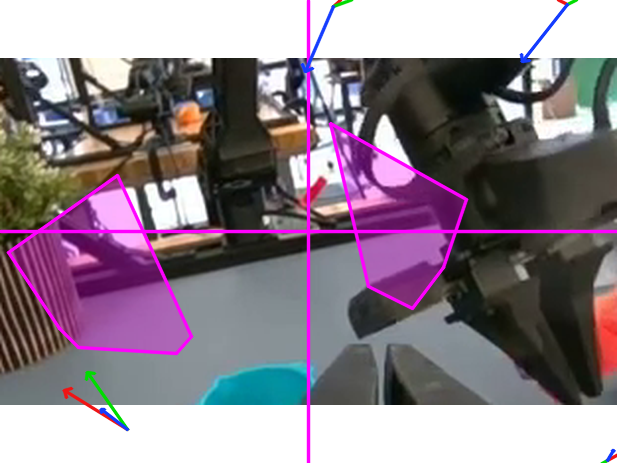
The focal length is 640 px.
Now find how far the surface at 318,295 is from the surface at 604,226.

37.2 cm.

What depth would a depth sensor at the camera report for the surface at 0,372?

59.5 cm.

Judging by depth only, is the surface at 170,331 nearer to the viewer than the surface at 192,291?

Yes.

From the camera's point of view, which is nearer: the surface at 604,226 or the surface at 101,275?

The surface at 604,226.

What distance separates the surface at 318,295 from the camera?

63.9 cm.

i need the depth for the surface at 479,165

29.4 cm.

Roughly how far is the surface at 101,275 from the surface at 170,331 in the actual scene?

19.3 cm.

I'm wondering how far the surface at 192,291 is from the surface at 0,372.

20.6 cm.

